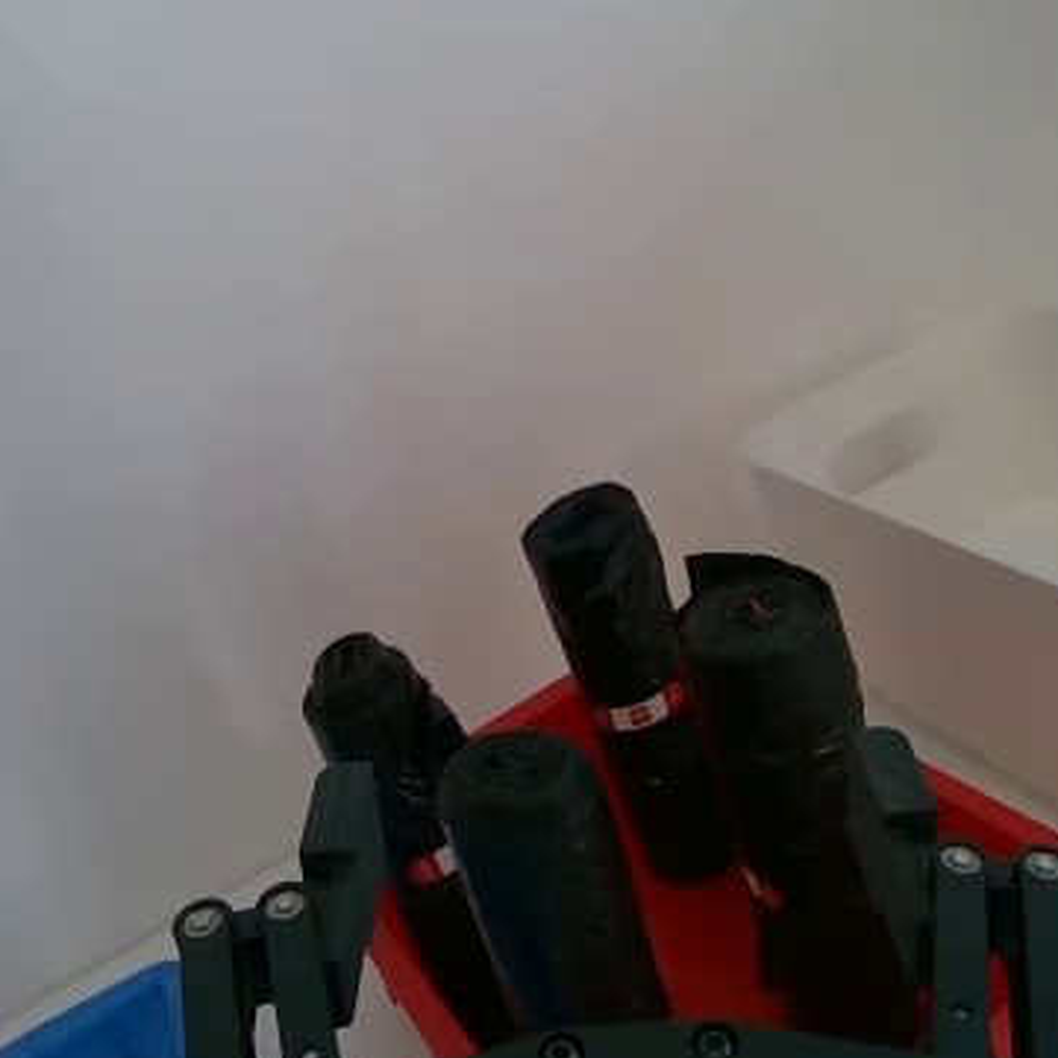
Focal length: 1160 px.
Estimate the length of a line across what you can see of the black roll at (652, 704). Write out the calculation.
Physical span ≈ 15.8 cm
Opposite edges: (569, 494), (718, 872)
Span in the image = √((718 - 569)² + (872 - 494)²) = 406 px
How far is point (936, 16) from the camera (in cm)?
63.5
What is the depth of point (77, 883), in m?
0.49
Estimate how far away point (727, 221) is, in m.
0.60
